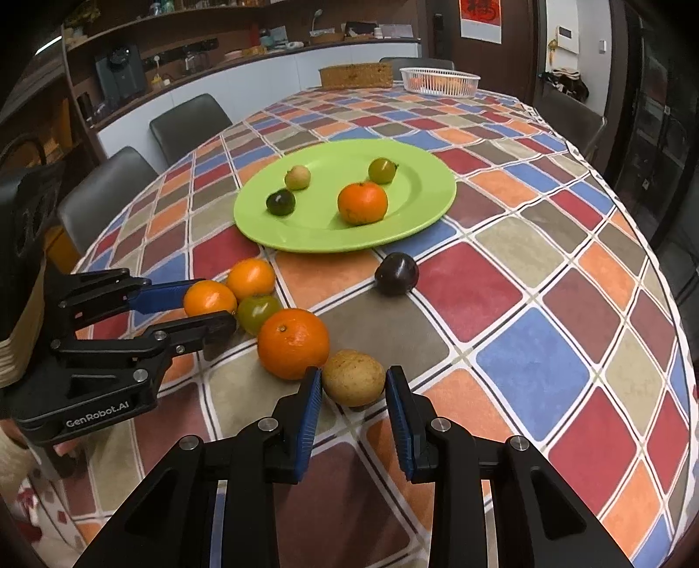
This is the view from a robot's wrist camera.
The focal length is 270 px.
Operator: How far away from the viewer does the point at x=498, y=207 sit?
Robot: Roughly 23.0 centimeters.
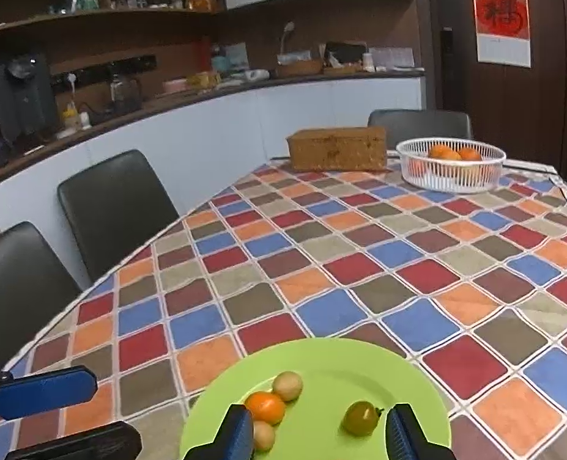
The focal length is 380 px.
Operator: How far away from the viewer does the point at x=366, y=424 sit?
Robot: Roughly 25.7 centimeters.
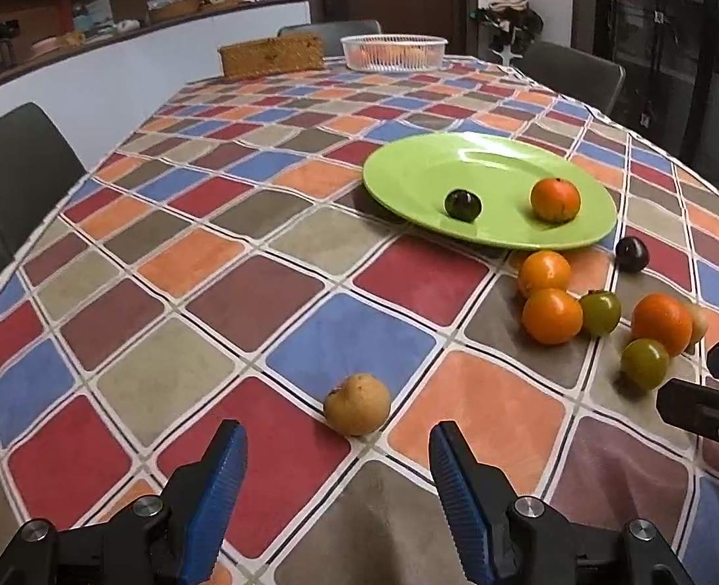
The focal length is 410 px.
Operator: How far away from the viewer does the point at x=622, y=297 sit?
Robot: Roughly 23.3 centimeters.
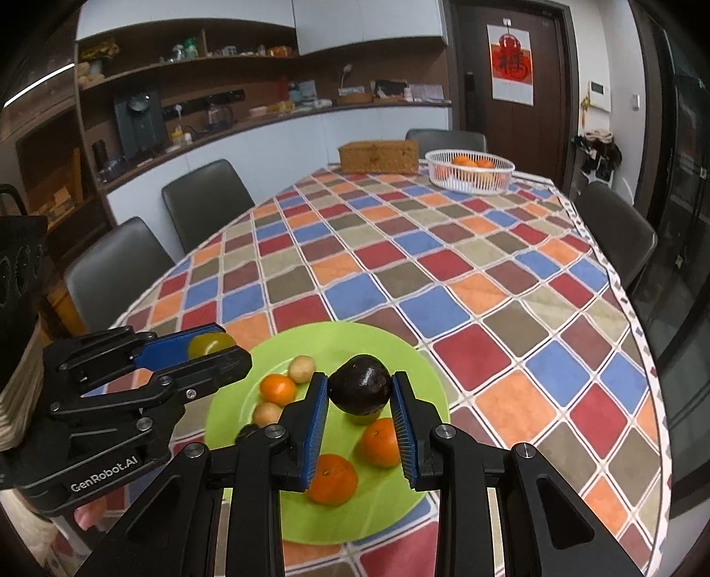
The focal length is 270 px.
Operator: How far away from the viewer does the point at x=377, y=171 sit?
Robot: Roughly 80.5 centimeters.
